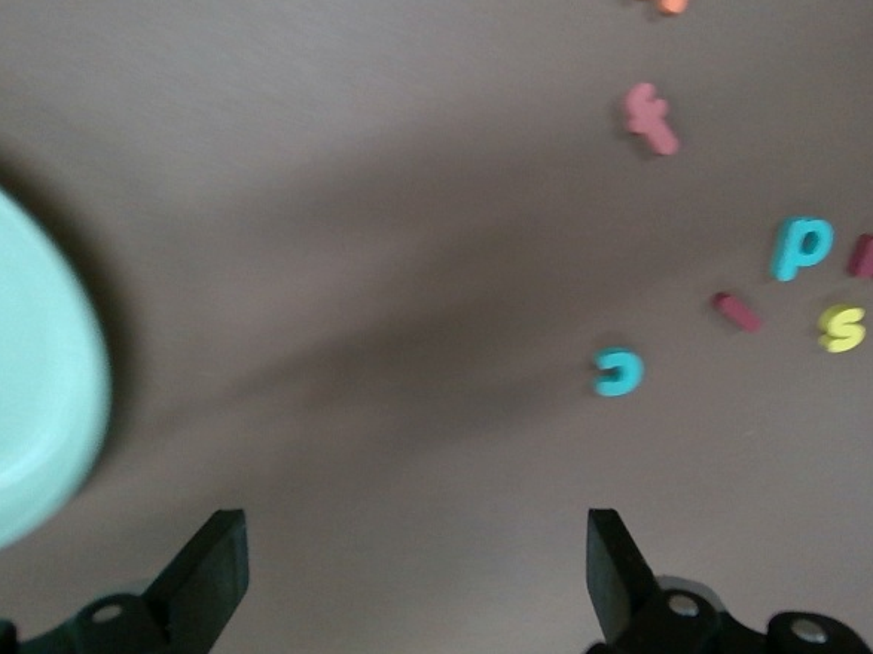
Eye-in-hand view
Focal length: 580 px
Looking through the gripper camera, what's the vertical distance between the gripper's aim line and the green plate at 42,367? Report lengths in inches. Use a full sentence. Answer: According to the wrist camera, the green plate at 42,367 sits relative to the claw's center line at 1.1 inches up.
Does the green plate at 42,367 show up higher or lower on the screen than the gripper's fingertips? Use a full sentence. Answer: In the picture, the green plate at 42,367 appears higher than the gripper's fingertips.
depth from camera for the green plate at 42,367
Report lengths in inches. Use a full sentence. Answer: From where the picture was taken, the green plate at 42,367 is about 9.4 inches away.
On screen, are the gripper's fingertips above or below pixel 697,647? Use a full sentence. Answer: In the image, the gripper's fingertips are above pixel 697,647.
